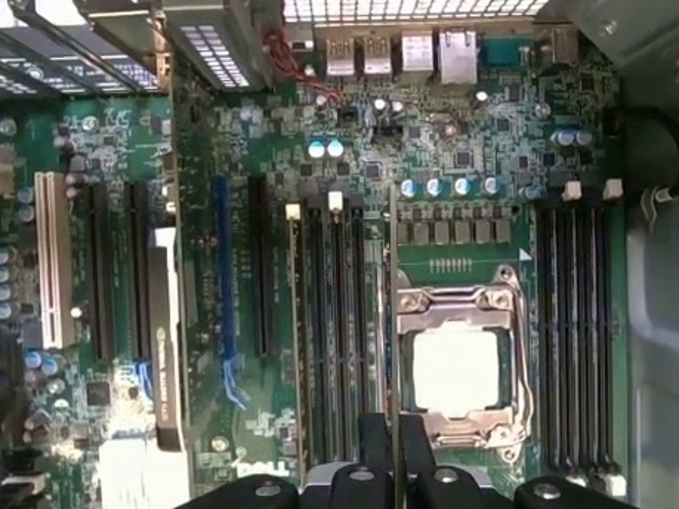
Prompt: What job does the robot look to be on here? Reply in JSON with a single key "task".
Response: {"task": "handling a memory module at the RAM slots inside a computer"}

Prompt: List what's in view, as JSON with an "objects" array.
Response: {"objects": ["motherboard", "CPU in its socket", "RAM slots", "expansion slots", "capacitors", "rear I/O ports", "red wires", "computer case", "black gripper fingers"]}

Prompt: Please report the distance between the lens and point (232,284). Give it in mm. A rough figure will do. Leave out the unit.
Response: 297

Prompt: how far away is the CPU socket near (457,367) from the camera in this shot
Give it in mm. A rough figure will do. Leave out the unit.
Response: 291

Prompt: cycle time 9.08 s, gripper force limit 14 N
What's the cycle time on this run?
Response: 9.08 s

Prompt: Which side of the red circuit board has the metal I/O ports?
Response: The board is actually green, and its metal ports are along the top edge of the view.

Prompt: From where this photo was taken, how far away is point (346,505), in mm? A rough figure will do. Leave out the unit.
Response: 96

